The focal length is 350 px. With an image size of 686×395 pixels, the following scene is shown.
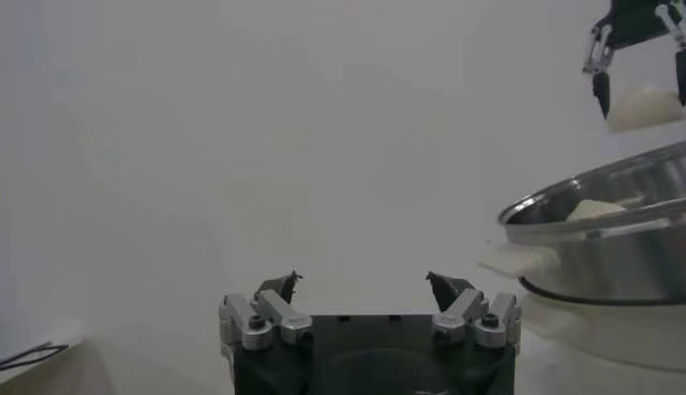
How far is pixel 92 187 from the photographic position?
0.504 m

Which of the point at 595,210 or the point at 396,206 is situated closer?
the point at 595,210

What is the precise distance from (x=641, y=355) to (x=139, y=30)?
26.89 inches

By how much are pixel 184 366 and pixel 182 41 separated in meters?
0.485

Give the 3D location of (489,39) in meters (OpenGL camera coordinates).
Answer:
(0.252, 0.282, -0.606)

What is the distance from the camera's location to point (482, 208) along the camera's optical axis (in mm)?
622

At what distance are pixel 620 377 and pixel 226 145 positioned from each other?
0.527 metres

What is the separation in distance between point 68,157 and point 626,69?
1.052 meters

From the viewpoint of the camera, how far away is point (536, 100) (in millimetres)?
642

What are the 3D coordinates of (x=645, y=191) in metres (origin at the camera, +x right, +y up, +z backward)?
(0.373, 0.014, -0.431)

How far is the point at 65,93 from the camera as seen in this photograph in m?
0.494

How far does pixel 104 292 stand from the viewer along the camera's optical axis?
51.2cm

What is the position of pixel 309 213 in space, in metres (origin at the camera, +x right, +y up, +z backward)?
(-0.053, -0.015, -0.559)

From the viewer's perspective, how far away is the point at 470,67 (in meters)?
0.600

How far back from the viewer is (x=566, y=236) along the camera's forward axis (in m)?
0.294

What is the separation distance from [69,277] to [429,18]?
67.9 centimetres

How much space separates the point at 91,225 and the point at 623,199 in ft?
2.343

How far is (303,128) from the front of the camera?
0.551 meters

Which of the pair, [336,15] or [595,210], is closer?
[595,210]

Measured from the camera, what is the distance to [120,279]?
51.5 cm
